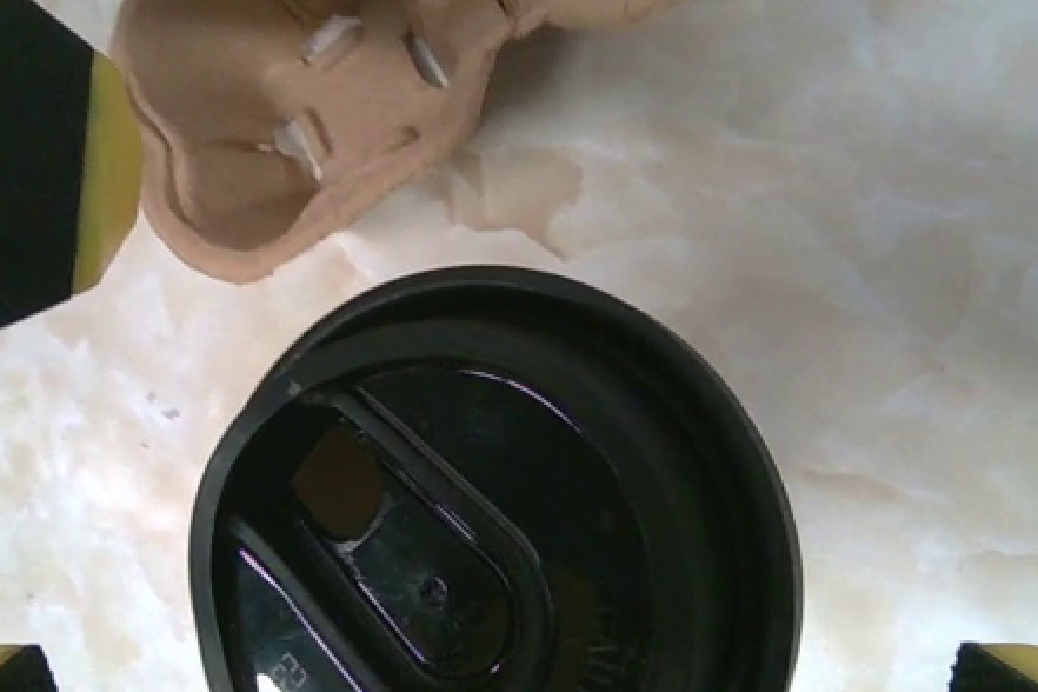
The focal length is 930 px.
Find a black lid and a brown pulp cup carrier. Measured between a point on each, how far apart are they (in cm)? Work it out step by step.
Black lid: at (495, 584), depth ~ 12.1 cm
Brown pulp cup carrier: at (318, 20), depth ~ 26.9 cm
Offset in the image plane ~ 13.6 cm
Depth offset = 26.9 - 12.1 = 14.8 cm
Distance = sqrt(offset in the image plane**2 + depth offset**2) = sqrt(13.6**2 + 14.8**2) = 20.1 cm
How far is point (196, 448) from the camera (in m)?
0.283
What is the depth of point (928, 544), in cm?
20.5
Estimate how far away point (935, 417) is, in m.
0.207
